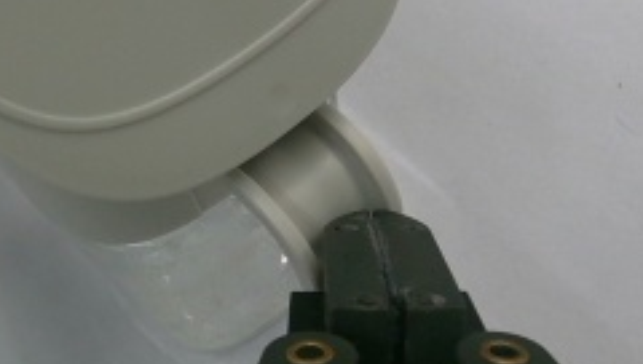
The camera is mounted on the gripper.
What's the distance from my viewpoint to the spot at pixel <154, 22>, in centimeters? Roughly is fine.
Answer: 7 centimeters.
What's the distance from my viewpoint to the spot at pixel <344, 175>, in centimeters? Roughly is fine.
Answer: 10 centimeters.
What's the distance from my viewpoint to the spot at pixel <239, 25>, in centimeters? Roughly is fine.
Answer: 8 centimeters.
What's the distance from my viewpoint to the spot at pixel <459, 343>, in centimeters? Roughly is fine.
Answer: 7 centimeters.
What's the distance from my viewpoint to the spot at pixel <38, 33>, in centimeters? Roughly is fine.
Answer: 7 centimeters.
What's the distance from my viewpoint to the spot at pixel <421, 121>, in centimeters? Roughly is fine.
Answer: 22 centimeters.
